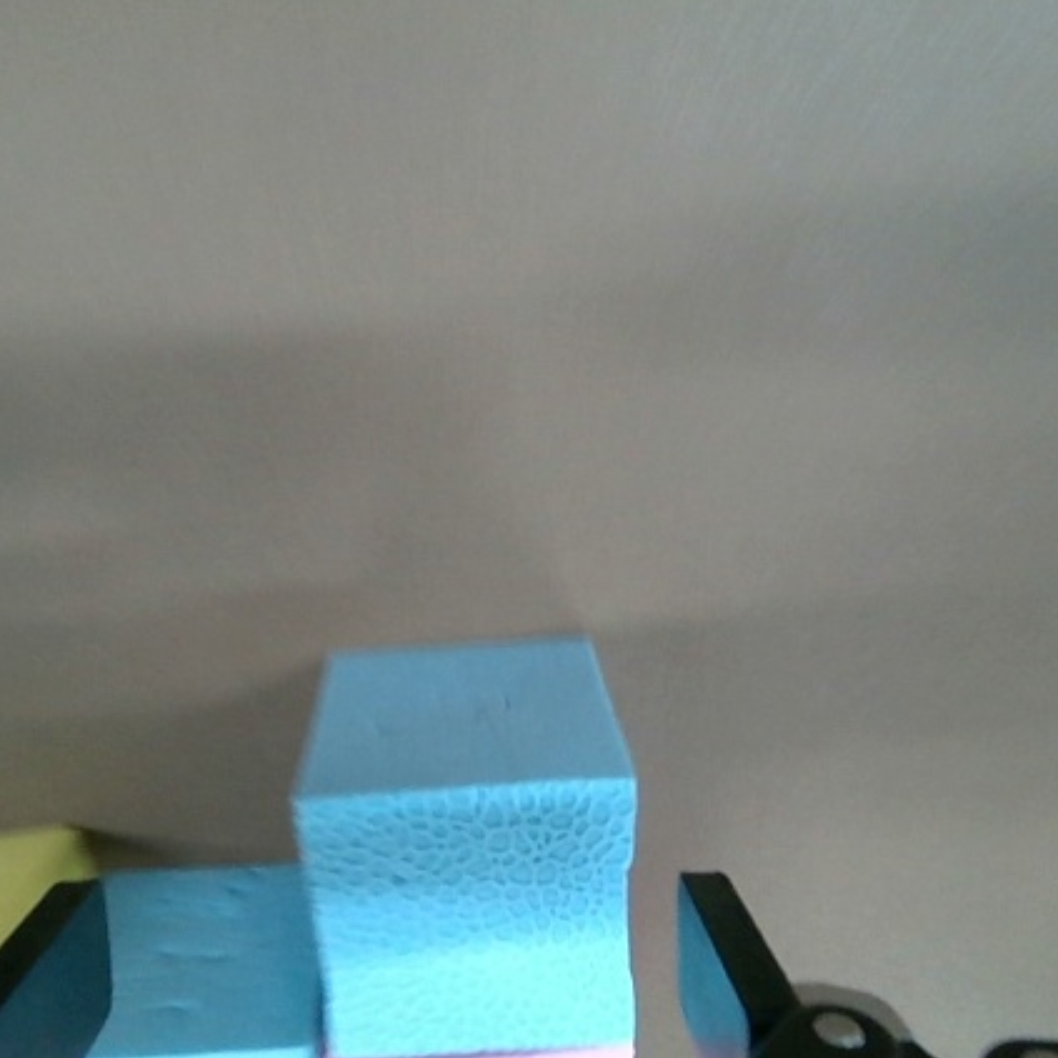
Q1. If I'm looking through this camera, how far away is the blue block at (466, 786)?
1: 169 mm
2: 371 mm
3: 35 mm
4: 77 mm
A1. 1

Q2. What's the blue block at (466, 786)'s width?
1: 162 mm
2: 97 mm
3: 58 mm
4: 35 mm
A2. 3

Q3. How long does the blue block at (466, 786) measure from end to end?
1: 83 mm
2: 135 mm
A3. 1

